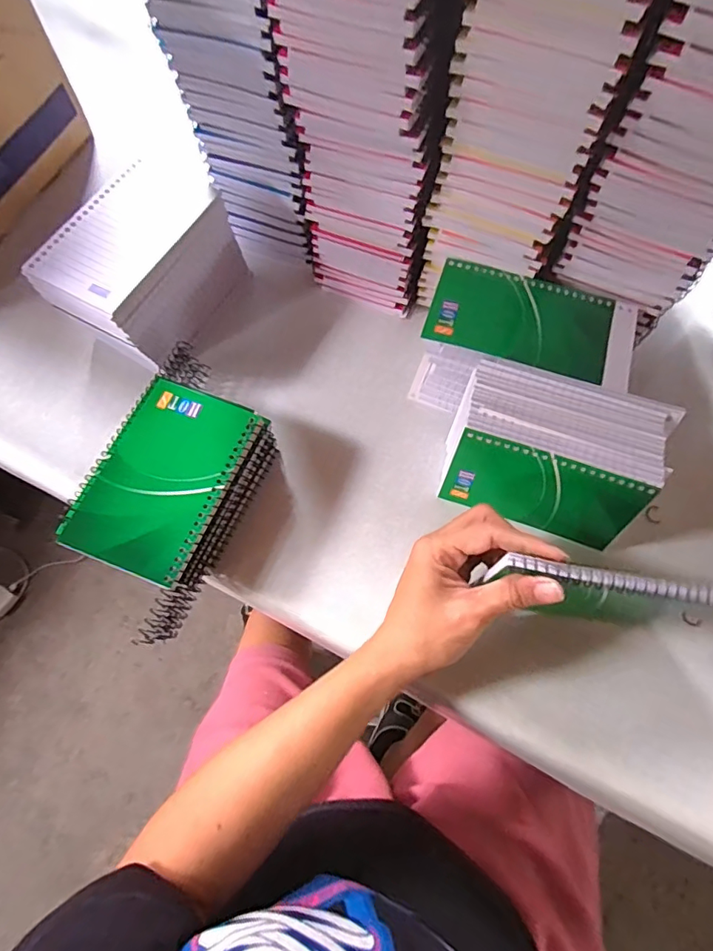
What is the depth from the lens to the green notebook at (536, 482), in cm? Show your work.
Edges: (449, 462), (633, 519)
Physical span across the view ≈ 13.8 cm
Span in pixels = √((633 - 449)² + (519 - 462)²) = 193 px
Focal length ≈ 500 px
Depth = focal length × physical span / span in pixels = 500 × 13.8 / 193 = 35.8 cm
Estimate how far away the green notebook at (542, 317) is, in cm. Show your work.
Edges: (433, 296), (632, 350)
Physical span across the view ≈ 15.2 cm
Span in pixels = √((632 - 433)² + (350 - 296)²) = 206 px
Depth = focal length × physical span / span in pixels = 500 × 15.2 / 206 = 36.9 cm
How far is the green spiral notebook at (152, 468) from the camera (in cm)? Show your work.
Edges: (213, 396), (115, 568)
Physical span across the view ≈ 13.5 cm
Span in pixels = √((213 - 115)² + (568 - 396)²) = 198 px
Depth = focal length × physical span / span in pixels = 500 × 13.5 / 198 = 34.1 cm
